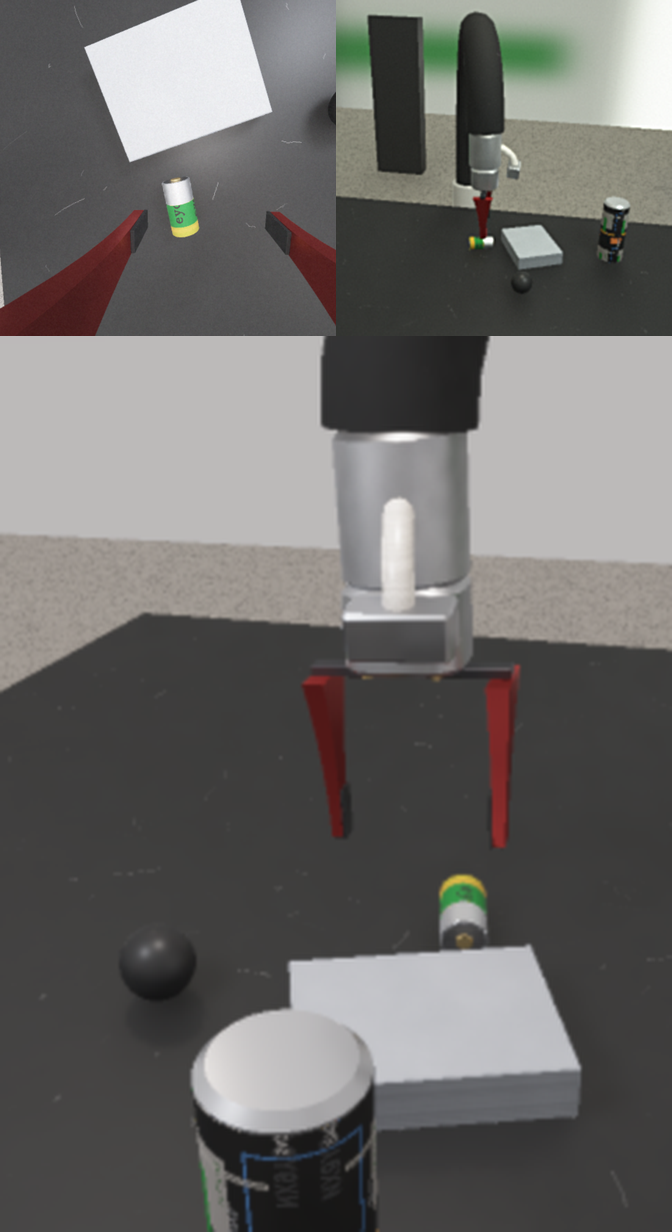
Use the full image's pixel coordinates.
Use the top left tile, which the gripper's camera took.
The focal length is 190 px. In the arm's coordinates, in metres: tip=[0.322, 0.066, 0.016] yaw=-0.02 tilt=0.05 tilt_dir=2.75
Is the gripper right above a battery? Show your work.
Battery: at (181, 206)
Going straight down, the gripper lands at: (205, 192)
Offset right in the image ~ -0.022 m
Offset up in the image ~ -0.006 m
Image right, in the arm's axes = (cos(yaw), sin(yaw)) = (cos(-0.02), sin(-0.02)) = (1.000, -0.020)
Image up, in the arm's axes = (-sin(yaw), cos(yaw)) = (0.020, 1.000)
Move = offset right * image right + offset up * image up = -0.022 * (1.000, -0.020) + (-0.006) * (0.020, 1.000) = (-0.022, -0.006) m
Goal = tip + move = (0.322, 0.066) + (-0.022, -0.006) = (0.300, 0.060) m
Distance to move = sqrt((-0.022)**2 + (-0.006)**2) = 0.023 m
Lined up (within 0.02 m)? 0.023 >= 0.02, so no
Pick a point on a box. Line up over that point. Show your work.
Box: at (180, 76)
Going straight down, the gripper lands at: (205, 192)
Offset right in the image ~ -0.023 m
Offset up in the image ~ 0.101 m
Image right, in the arm's axes = (cos(yaw), sin(yaw)) = (cos(-0.02), sin(-0.02)) = (1.000, -0.020)
Image up, in the arm's axes = (-sin(yaw), cos(yaw)) = (0.020, 1.000)
Move = offset right * image right + offset up * image up = -0.023 * (1.000, -0.020) + 0.101 * (0.020, 1.000) = (-0.021, 0.101) m
Goal = tip + move = (0.322, 0.066) + (-0.021, 0.101) = (0.301, 0.167) m
Distance to move = sqrt((-0.021)**2 + 0.101**2) = 0.103 m
Lined up to begin with (within 0.02 m)? 0.103 >= 0.02, so no
